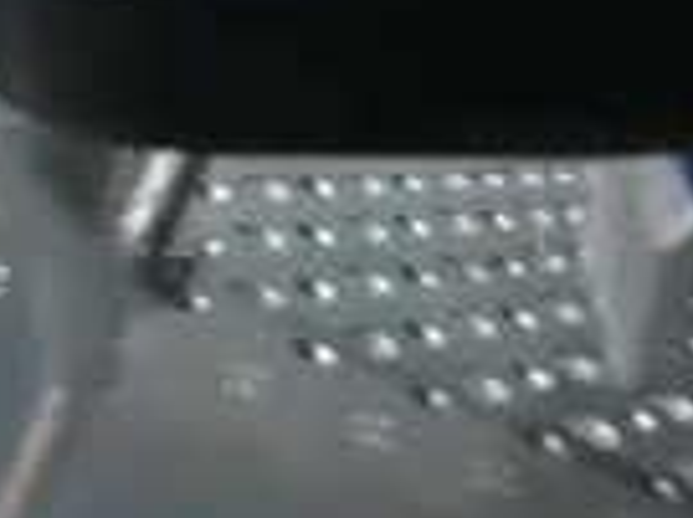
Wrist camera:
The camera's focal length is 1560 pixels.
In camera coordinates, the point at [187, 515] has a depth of 0.19 m.
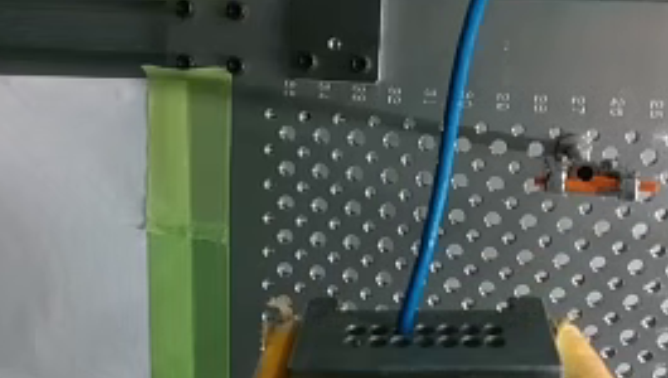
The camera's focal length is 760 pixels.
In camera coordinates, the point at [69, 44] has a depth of 0.47 m.
